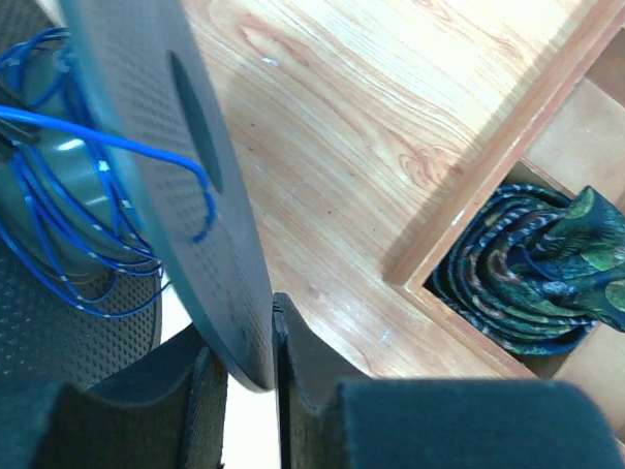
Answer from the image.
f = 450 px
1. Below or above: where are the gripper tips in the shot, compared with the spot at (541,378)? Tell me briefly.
The gripper tips appear above the spot at (541,378) in the shot.
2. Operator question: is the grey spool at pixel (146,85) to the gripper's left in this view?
Yes
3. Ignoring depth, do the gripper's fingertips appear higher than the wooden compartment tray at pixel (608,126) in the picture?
No.
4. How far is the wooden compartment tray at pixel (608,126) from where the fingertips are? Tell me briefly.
That's about 25.7 centimeters.
